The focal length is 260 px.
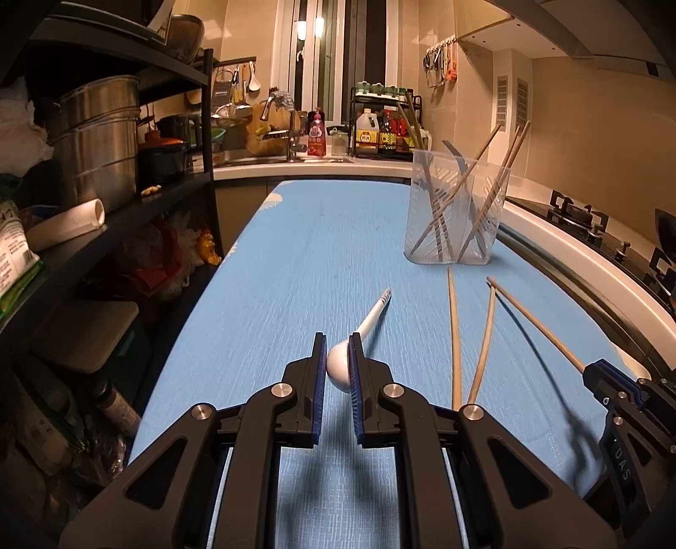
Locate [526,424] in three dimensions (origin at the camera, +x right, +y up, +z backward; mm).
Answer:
(141, -112, -132)

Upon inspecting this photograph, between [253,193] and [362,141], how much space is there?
67.7 centimetres

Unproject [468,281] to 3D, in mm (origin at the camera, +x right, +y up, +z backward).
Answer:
(173, -8, -316)

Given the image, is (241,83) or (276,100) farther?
(241,83)

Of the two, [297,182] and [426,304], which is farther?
[297,182]

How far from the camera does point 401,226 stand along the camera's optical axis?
0.481m

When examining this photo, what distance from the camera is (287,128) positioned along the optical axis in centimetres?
117.6

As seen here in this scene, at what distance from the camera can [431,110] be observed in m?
1.146

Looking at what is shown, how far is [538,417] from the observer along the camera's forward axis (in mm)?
133

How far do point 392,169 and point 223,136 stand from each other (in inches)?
36.54

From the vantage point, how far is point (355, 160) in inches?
45.12

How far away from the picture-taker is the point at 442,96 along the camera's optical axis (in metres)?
1.010

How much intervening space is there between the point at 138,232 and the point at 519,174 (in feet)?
4.989

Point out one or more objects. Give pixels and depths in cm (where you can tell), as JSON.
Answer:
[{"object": "holder", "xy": [456, 207], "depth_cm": 32.3}, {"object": "white spoon", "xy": [372, 319]}, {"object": "blue cloth", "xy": [296, 262], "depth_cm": 34.4}]

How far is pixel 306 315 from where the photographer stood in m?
0.248

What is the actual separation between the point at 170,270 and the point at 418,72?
167.8 cm

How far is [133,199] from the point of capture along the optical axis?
19.04 inches

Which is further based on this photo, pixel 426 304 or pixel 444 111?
pixel 444 111
